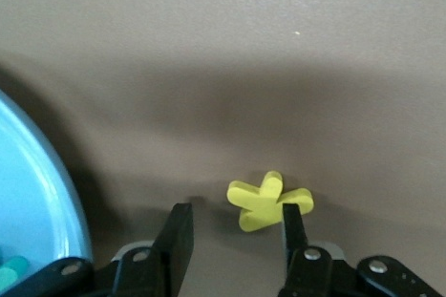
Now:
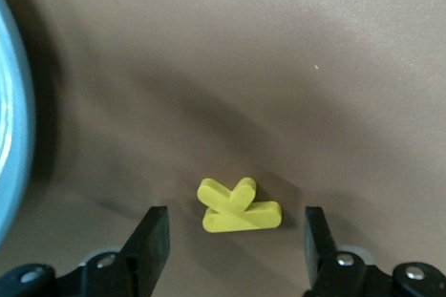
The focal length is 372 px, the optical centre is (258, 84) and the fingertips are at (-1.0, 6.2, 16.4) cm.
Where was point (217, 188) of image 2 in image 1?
[245, 188]
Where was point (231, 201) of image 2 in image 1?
[261, 197]
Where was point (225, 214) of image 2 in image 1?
[258, 210]
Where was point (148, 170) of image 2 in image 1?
[184, 183]
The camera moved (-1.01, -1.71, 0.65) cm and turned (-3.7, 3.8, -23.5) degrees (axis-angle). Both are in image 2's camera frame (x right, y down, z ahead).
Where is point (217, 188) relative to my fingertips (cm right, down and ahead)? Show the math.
In image 1: (245, 188)
Lens distortion: small
With the camera's turn undone = (245, 188) rotated by (3.7, -3.8, 23.5) degrees = (186, 145)
Disparity in y = 145 - 188 = -43 px
Pixels from centre = 145 - 84 = 61 px
Depth = (focal length * move down - pixels from centre * move ahead) / disparity = (372 * (-1.71) - 61 * 0.65) / (-43) = (-636.12 - 39.65) / (-43) = -675.77 / (-43) = 15.7 cm
Right of the camera = (x - centre x) * depth / focal length = (217 - 258) * 15.7 / 372 = -1.7 cm
Down from the camera = (y - centre y) * depth / focal length = (188 - 84) * 15.7 / 372 = 4.4 cm
Offset = (right, down, depth) - fingertips = (-1.7, 4.4, 15.7) - (-1.0, 6.2, 16.4) = (-0.7, -1.8, -0.7) cm
Between the fingers? no
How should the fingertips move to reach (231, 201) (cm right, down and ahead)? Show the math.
In image 1: (261, 197)
Lens distortion: small
With the camera's turn undone = (261, 197) rotated by (3.7, -3.8, 23.5) degrees = (197, 159)
Disparity in y = 159 - 201 = -42 px
Pixels from centre = 159 - 84 = 75 px
Depth = (focal length * move down - pixels from centre * move ahead) / disparity = (372 * (-1.71) - 75 * 0.65) / (-42) = (-636.12 - 48.75) / (-42) = -684.87 / (-42) = 16.3 cm
Right of the camera = (x - centre x) * depth / focal length = (231 - 258) * 16.3 / 372 = -1.2 cm
Down from the camera = (y - centre y) * depth / focal length = (201 - 84) * 16.3 / 372 = 5.1 cm
Offset = (right, down, depth) - fingertips = (-1.2, 5.1, 16.3) - (-1.0, 6.2, 16.4) = (-0.2, -1.1, -0.1) cm
Between the fingers? maybe
